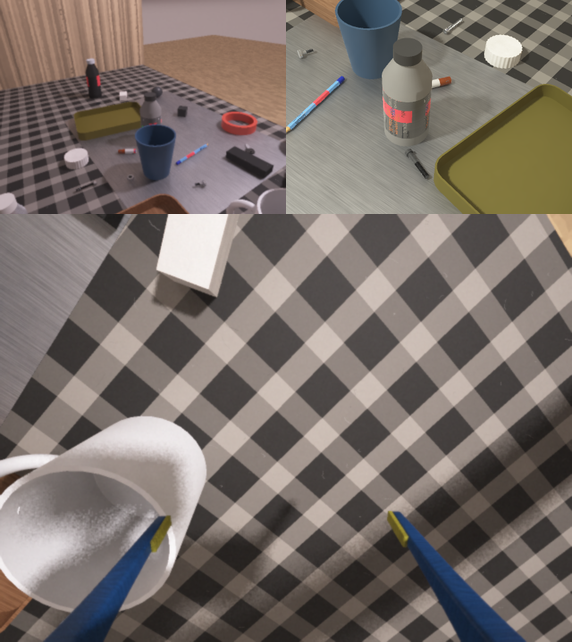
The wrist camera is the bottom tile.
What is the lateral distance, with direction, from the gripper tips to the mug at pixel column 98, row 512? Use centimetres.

Maybe 14.1cm to the left.

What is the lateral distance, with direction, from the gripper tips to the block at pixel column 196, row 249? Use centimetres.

Maybe 4.7cm to the left.

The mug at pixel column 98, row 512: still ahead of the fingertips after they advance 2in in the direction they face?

Yes.

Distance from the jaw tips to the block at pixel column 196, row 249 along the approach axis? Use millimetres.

About 67mm, forward only.

